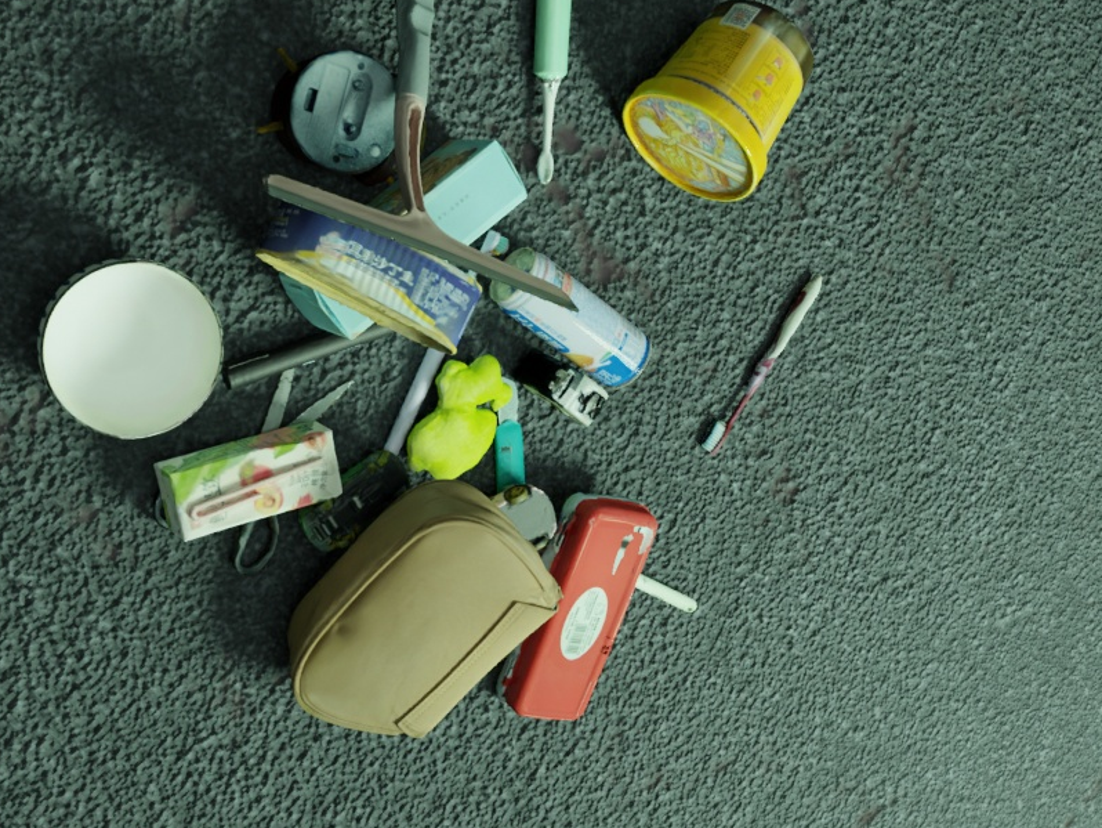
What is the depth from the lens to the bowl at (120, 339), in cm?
83.4
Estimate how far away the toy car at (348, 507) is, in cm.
95.2
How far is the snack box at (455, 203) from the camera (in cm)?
90.3
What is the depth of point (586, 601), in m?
1.03
